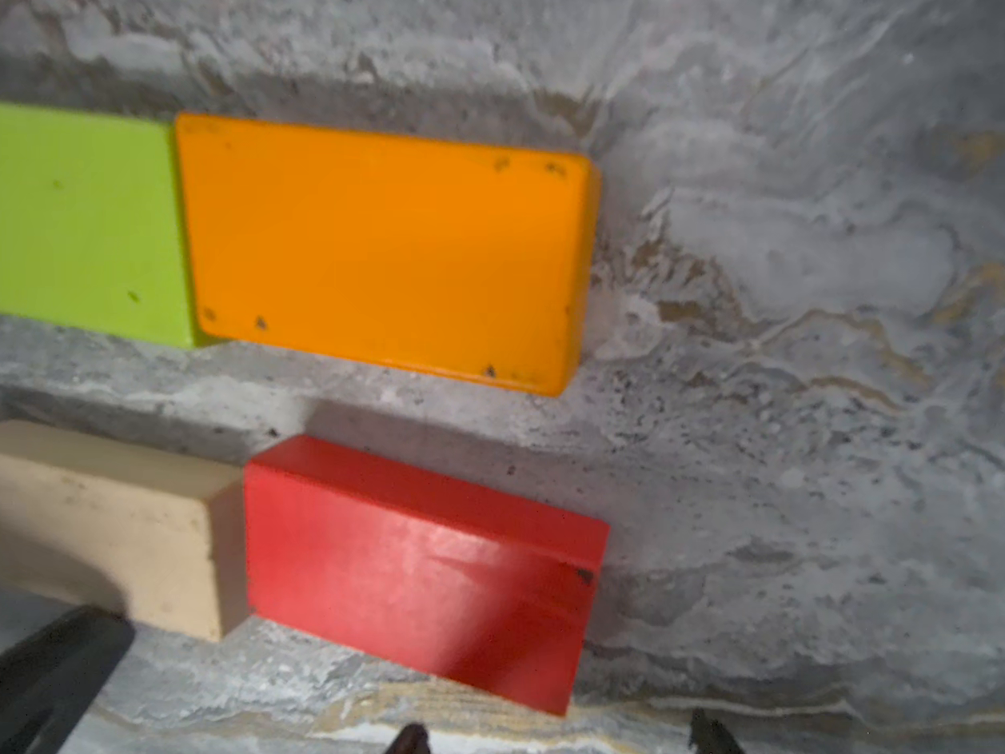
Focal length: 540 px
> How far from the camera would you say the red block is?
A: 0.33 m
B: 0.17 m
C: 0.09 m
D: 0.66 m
C: 0.09 m
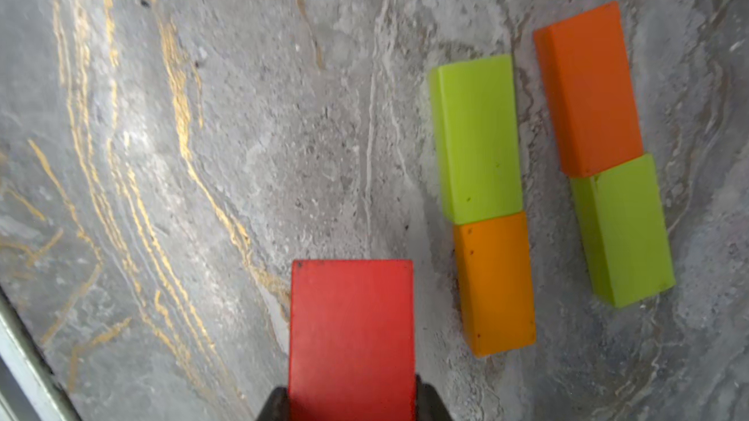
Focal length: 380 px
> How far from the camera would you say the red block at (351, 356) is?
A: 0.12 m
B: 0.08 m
B: 0.08 m
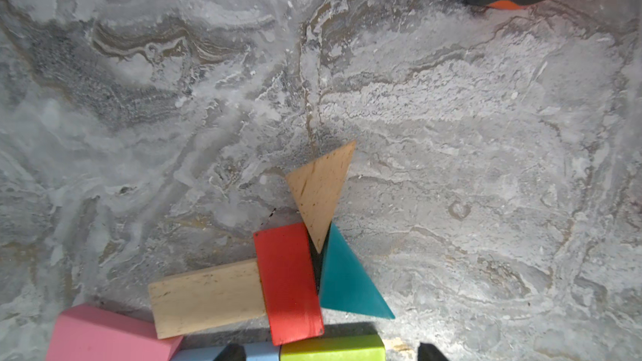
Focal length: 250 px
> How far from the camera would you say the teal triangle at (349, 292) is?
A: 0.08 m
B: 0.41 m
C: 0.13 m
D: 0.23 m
C: 0.13 m
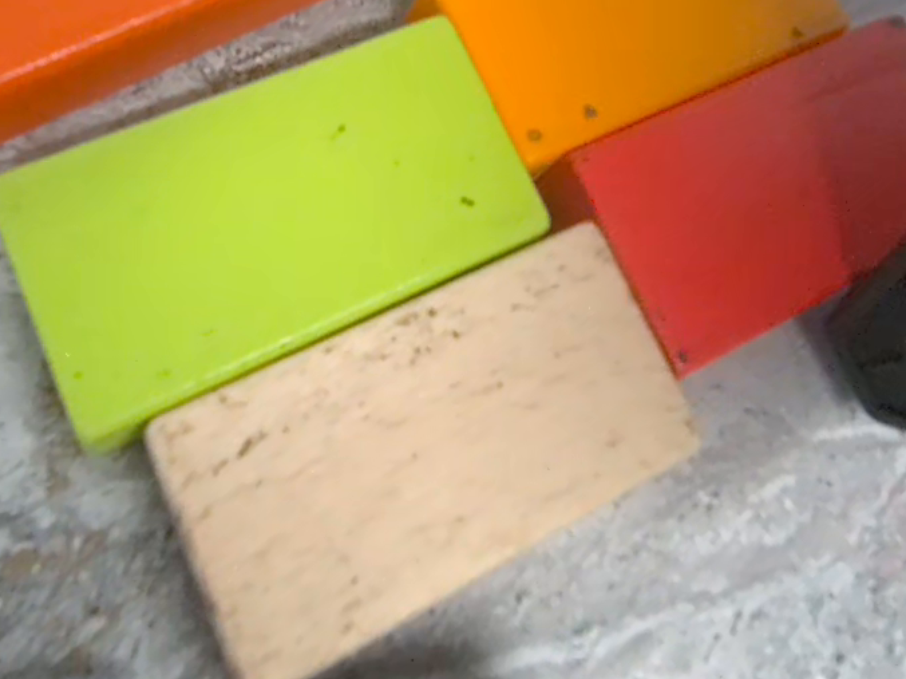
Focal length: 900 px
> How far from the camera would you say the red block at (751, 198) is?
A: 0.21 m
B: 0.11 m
B: 0.11 m
